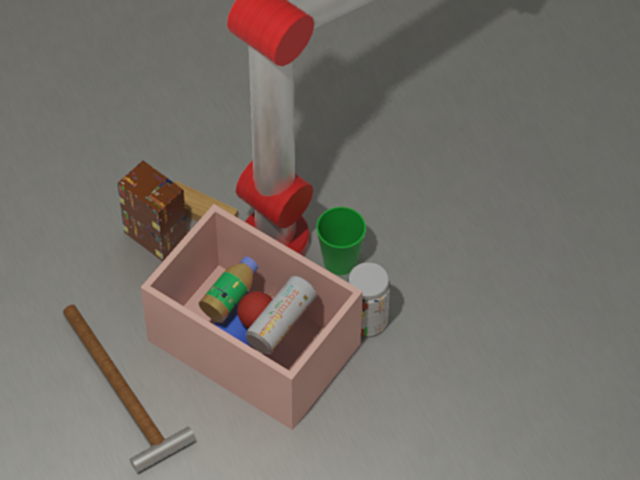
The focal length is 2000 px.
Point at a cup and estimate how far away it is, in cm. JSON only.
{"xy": [340, 238], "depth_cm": 348.2}
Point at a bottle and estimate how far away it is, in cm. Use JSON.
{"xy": [228, 290], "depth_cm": 328.0}
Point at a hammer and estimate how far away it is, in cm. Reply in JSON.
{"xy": [129, 399], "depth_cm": 330.7}
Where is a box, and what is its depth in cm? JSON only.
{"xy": [152, 210], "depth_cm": 336.5}
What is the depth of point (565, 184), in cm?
358.0
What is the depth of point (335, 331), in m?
3.237
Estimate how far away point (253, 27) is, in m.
2.975
